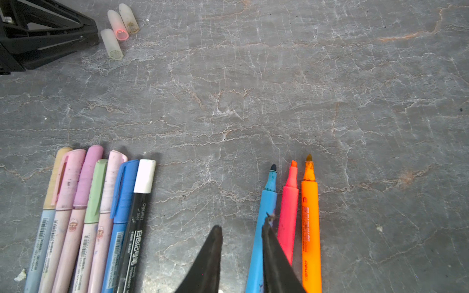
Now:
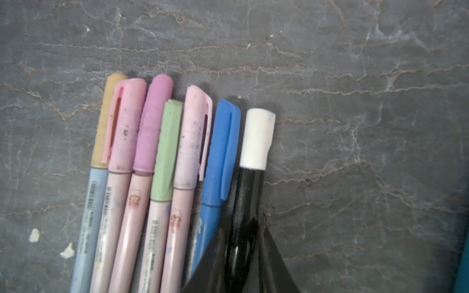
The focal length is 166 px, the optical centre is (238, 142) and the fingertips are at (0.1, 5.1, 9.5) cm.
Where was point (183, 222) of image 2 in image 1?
[105, 233]
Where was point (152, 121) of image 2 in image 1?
[87, 174]
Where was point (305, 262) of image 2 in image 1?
[182, 244]
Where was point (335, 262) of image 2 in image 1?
[198, 241]
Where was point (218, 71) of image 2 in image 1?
[132, 138]
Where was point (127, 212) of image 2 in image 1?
[67, 234]
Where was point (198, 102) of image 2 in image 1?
[116, 159]
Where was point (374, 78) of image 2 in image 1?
[217, 134]
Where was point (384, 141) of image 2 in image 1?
[222, 168]
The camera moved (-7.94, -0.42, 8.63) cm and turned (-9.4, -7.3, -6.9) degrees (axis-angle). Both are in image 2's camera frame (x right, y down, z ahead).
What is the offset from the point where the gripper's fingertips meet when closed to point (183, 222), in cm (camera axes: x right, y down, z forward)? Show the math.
In image 1: (105, 233)
Lens distortion: small
With the camera's turn undone = (105, 233) rotated by (9.4, 7.3, 6.9) degrees = (136, 182)
Parallax in x = 136 − 183 = -47 px
Pixels from centre = 136 − 238 = -102 px
Depth = (focal length × move right − pixels from centre × move ahead) ÷ parallax = (166 × (-7.94) − (-102) × 8.63) ÷ (-47) = (-1318.04 − (-880.26)) ÷ (-47) = -437.78 ÷ (-47) = 9.3 cm
Right of the camera ≈ -3.1 cm
Down from the camera ≈ 4.3 cm
Offset = (right, down, depth) − fingertips = (-3.1, 4.3, 9.3) − (0.1, 5.1, 9.5) = (-3.2, -0.8, -0.2) cm
Would closing now pinch that exact spot? maybe
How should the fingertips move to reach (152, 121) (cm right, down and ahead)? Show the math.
In image 1: (87, 174)
Lens distortion: small
With the camera's turn undone = (87, 174) rotated by (9.4, 7.3, 6.9) degrees = (122, 130)
Parallax in x = 122 − 152 = -30 px
Pixels from centre = 122 − 238 = -116 px
Depth = (focal length × move right − pixels from centre × move ahead) ÷ parallax = (166 × (-7.94) − (-116) × 8.63) ÷ (-30) = (-1318.04 − (-1001.08)) ÷ (-30) = -316.96 ÷ (-30) = 10.6 cm
Right of the camera = (x − centre x) × depth ÷ focal length = (152 − 238) × 10.6 ÷ 166 = -5.5 cm
Down from the camera = (y − centre y) × depth ÷ focal length = (121 − 142) × 10.6 ÷ 166 = -1.3 cm
Offset = (right, down, depth) − fingertips = (-5.5, -1.3, 10.6) − (0.1, 5.1, 9.5) = (-5.6, -6.4, 1.1) cm
Would closing now pinch that exact spot? no
